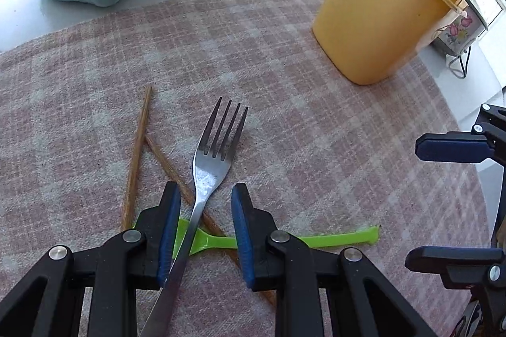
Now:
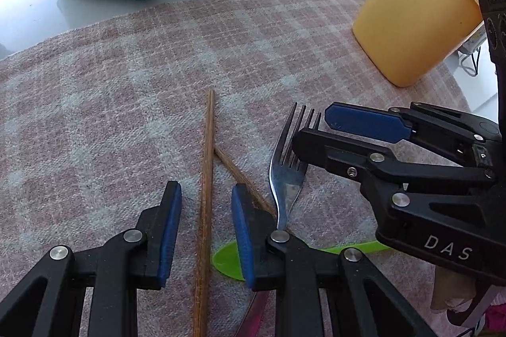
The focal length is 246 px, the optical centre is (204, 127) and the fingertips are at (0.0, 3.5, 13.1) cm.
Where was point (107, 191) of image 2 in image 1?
[57, 169]
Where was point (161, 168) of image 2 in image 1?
[100, 153]
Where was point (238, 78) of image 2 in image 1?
[177, 76]
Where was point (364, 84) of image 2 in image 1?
[315, 81]
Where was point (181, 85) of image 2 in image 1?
[125, 83]
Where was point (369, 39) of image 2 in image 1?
[327, 37]
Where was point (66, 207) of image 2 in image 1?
[25, 181]
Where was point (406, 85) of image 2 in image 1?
[368, 82]
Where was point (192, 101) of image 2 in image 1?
[132, 96]
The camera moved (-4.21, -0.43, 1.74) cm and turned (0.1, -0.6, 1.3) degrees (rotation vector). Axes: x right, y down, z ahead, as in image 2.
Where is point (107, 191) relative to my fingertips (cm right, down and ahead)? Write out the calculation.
In image 1: (57, 169)
Lens distortion: too large to triangulate
Depth ≈ 12.1 cm
Right of the camera ≈ -5.2 cm
Down from the camera ≈ 3.4 cm
Offset = (right, down, depth) - fingertips = (-5.2, 3.4, 12.1) - (0.0, 3.5, 13.1) = (-5.2, -0.1, -1.0) cm
Between the fingers? no
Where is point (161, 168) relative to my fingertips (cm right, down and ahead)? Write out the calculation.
In image 1: (100, 153)
Lens distortion: too large to triangulate
Depth ≈ 13.1 cm
Right of the camera = (x - centre x) · depth / focal length = (161 - 204) · 13.1 / 246 = -2.3 cm
Down from the camera = (y - centre y) · depth / focal length = (168 - 127) · 13.1 / 246 = 2.2 cm
Offset = (right, down, depth) - fingertips = (-2.3, 2.2, 13.1) - (0.0, 3.5, 13.1) = (-2.3, -1.3, 0.0) cm
Between the fingers? maybe
